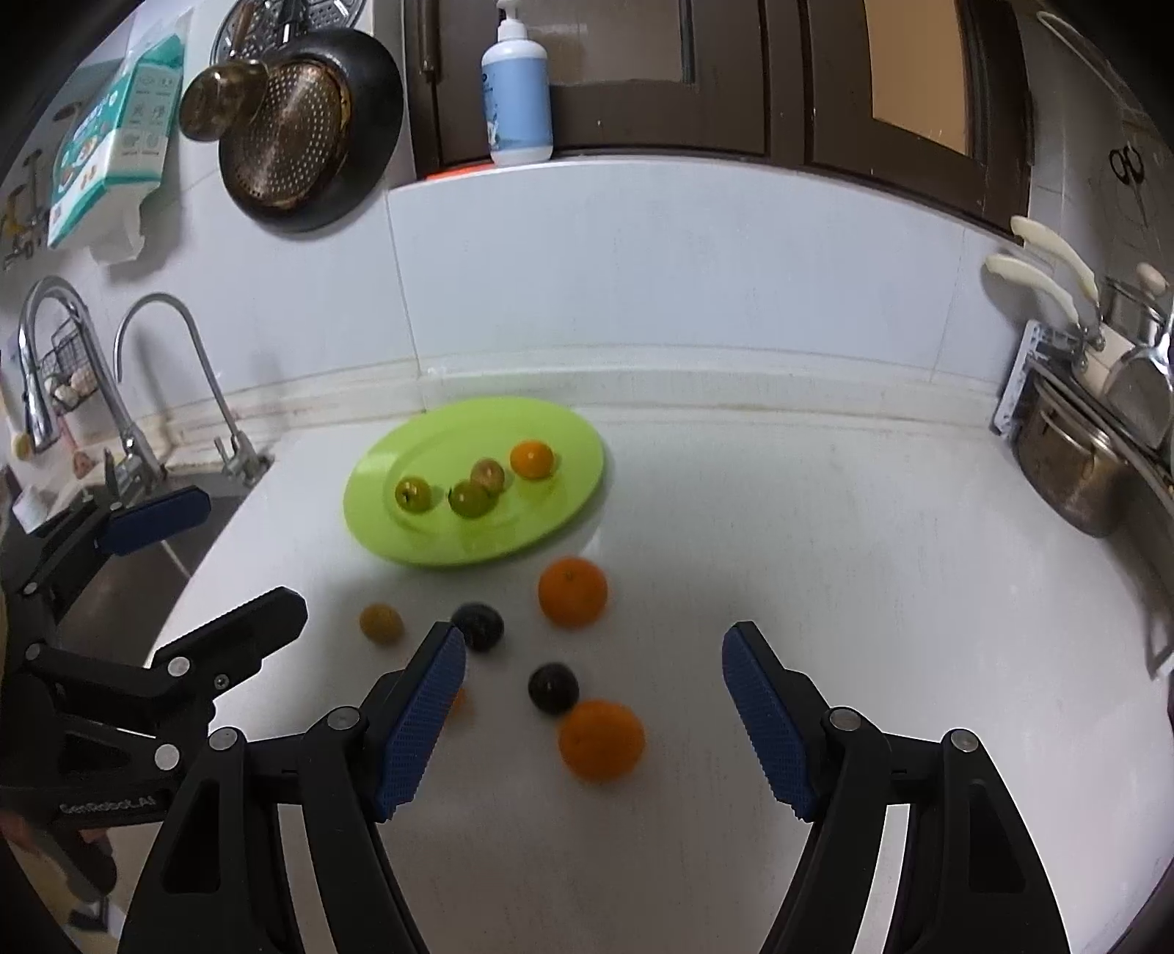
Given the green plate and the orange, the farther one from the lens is the green plate.
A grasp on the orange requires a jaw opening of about 40 millimetres.
